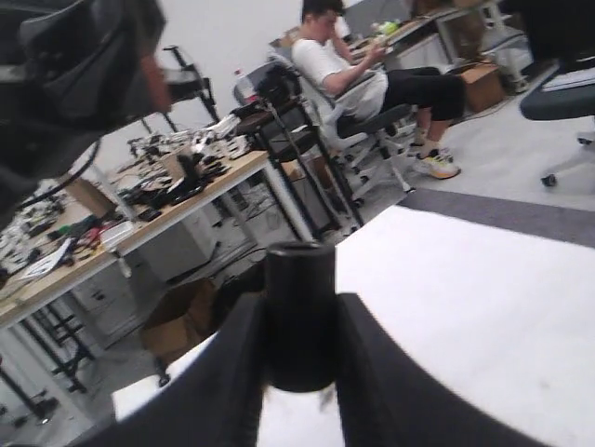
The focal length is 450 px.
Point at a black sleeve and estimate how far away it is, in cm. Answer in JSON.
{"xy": [299, 317], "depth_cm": 10.6}
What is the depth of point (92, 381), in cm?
262.0
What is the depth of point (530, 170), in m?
2.328
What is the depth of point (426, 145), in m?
2.860
